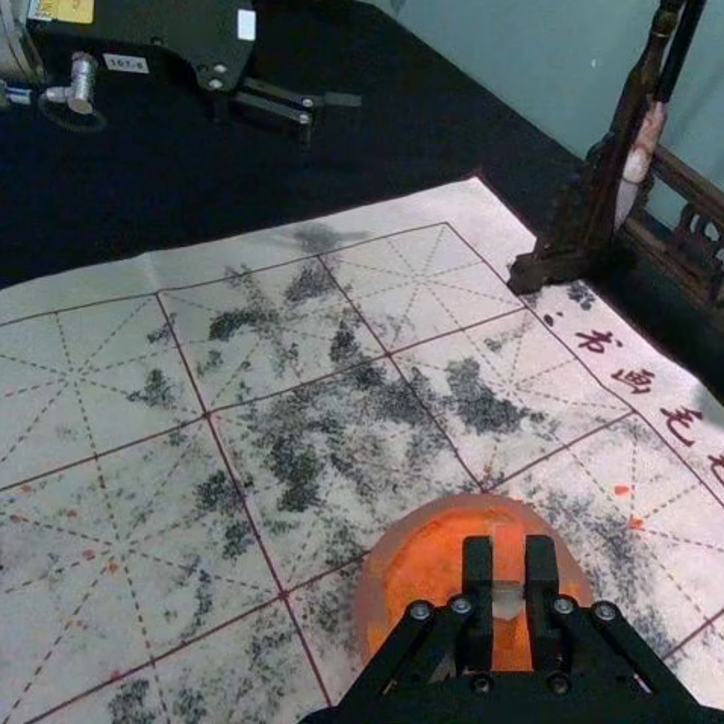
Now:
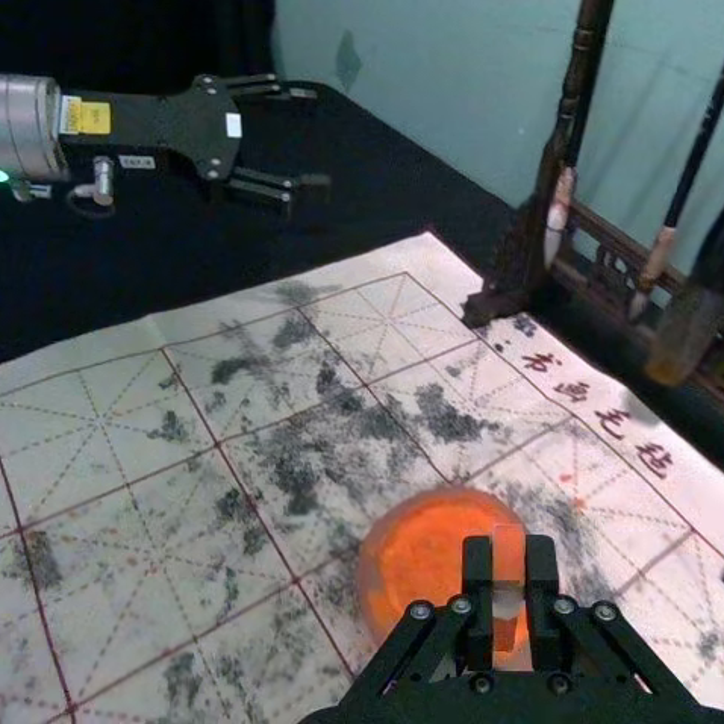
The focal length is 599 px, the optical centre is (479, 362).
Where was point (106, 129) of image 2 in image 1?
[88, 18]
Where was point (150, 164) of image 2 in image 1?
[142, 67]
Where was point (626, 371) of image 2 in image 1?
[705, 364]
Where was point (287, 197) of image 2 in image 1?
[305, 119]
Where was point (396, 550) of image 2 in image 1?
[407, 569]
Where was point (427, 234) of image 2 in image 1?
[474, 178]
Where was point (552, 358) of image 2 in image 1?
[611, 337]
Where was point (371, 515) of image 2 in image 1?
[381, 518]
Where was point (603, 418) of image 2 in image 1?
[670, 418]
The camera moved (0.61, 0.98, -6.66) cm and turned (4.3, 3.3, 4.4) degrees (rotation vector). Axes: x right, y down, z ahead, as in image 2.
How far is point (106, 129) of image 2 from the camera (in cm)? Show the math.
In image 1: (88, 18)
Lens distortion: small
Corrected for the turn = (88, 18) rotated by (-4.3, -3.3, -4.4) degrees = (29, 95)
Parallax in x = 29 - 106 = -77 px
Pixels from centre = 29 - 479 = -450 px
Depth = (focal length · move right - pixels from centre · move ahead) / parallax = (599 · 0.61 - (-450) · (-6.66)) / (-77) = (365.39 - 2997) / (-77) = -2631.61 / (-77) = 34.2 cm
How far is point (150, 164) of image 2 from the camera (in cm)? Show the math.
In image 1: (142, 67)
Lens distortion: small
Corrected for the turn = (142, 67) rotated by (-4.3, -3.3, -4.4) degrees = (87, 139)
Parallax in x = 87 - 150 = -63 px
Pixels from centre = 87 - 479 = -392 px
Depth = (focal length · move right - pixels from centre · move ahead) / parallax = (599 · 0.61 - (-392) · (-6.66)) / (-63) = (365.39 - 2610.72) / (-63) = -2245.33 / (-63) = 35.6 cm
